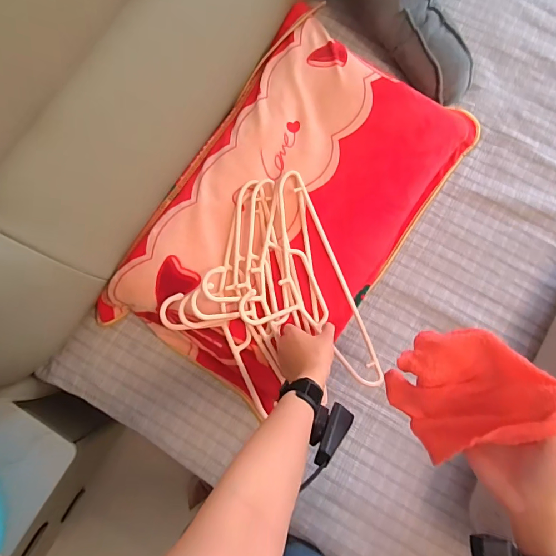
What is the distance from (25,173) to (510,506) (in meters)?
0.659

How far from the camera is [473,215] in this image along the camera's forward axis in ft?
2.541

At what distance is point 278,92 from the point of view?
26.79 inches

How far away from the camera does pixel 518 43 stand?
32.38 inches

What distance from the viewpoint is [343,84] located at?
0.684m

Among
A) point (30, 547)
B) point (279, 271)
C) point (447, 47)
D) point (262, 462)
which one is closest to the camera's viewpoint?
point (262, 462)

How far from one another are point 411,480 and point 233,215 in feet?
1.831

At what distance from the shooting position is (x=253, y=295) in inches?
24.38

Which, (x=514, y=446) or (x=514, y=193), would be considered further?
(x=514, y=193)

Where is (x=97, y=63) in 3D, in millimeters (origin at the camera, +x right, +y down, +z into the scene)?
(-254, -303, 509)

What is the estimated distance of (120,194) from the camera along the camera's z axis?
63.1 centimetres

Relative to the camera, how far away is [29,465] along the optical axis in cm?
71.6

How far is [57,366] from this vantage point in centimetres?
72.1

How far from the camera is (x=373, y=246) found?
68.7 cm

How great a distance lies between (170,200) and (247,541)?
52.6 centimetres

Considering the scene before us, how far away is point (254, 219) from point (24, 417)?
560mm

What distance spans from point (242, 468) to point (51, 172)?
454 mm

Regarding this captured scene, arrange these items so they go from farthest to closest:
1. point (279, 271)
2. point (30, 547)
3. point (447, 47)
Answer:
point (30, 547), point (447, 47), point (279, 271)

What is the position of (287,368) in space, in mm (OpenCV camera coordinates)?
(13, 127, 571)

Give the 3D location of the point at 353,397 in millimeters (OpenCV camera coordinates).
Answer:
(138, 216, 734)

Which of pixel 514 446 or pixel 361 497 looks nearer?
pixel 514 446

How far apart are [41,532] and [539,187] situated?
1227 mm

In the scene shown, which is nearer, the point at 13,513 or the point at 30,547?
the point at 13,513
